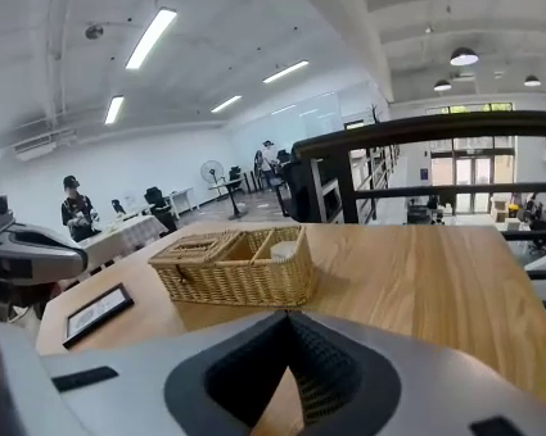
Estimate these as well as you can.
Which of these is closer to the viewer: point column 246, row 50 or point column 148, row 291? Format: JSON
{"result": "point column 148, row 291"}
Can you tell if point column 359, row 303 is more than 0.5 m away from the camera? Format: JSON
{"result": false}
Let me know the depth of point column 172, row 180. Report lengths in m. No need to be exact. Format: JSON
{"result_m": 6.2}
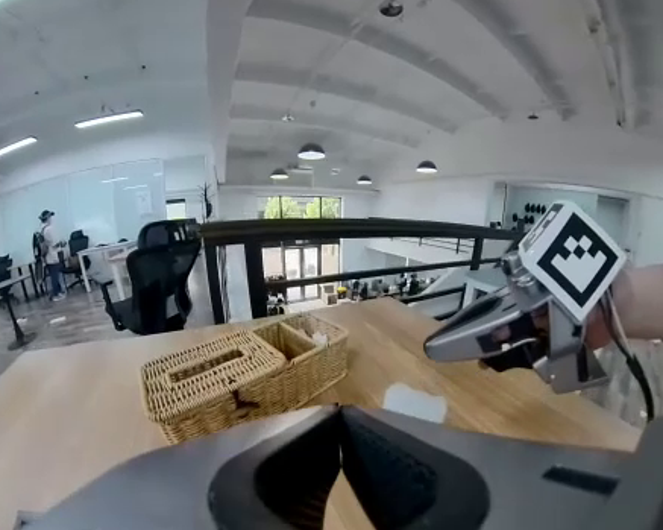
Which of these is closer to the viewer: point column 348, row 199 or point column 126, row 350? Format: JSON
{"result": "point column 126, row 350"}
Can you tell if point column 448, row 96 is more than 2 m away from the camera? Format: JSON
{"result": true}
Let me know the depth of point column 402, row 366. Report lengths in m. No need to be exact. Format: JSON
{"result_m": 0.4}
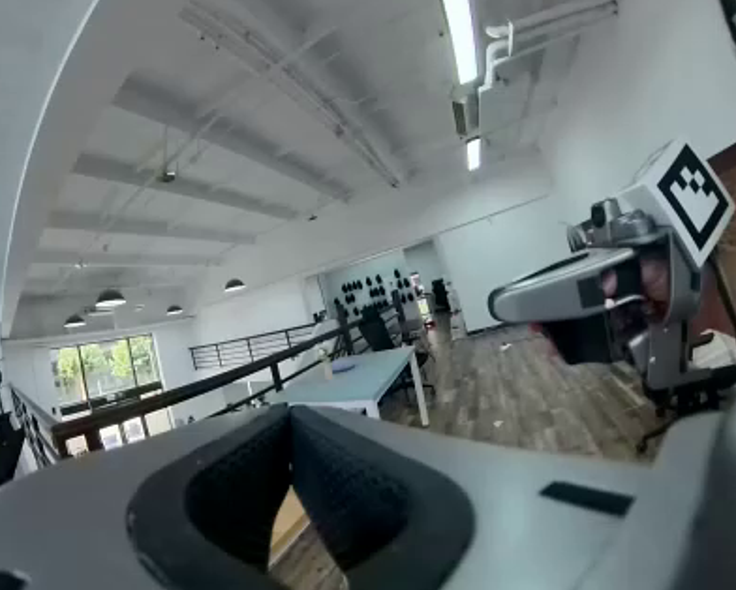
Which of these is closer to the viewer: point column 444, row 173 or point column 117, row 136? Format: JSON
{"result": "point column 117, row 136"}
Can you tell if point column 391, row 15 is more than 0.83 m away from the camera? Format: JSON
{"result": true}
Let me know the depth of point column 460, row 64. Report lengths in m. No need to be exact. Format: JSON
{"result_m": 2.1}
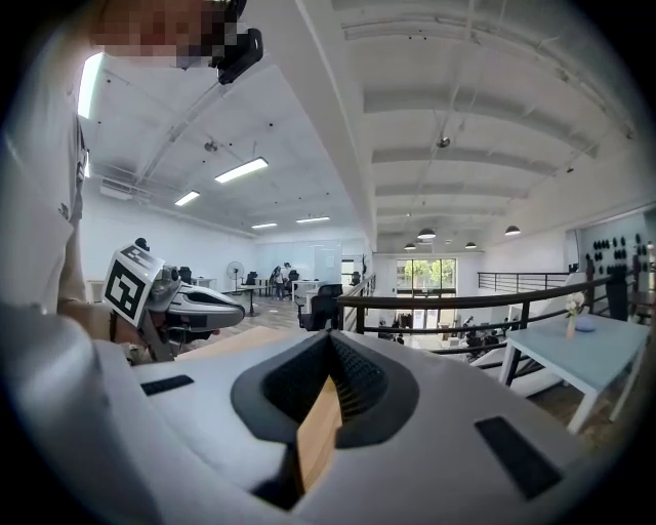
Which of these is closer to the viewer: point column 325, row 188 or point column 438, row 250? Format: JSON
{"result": "point column 325, row 188"}
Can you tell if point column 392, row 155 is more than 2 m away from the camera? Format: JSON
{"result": true}
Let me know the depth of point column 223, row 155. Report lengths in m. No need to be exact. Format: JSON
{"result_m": 2.9}
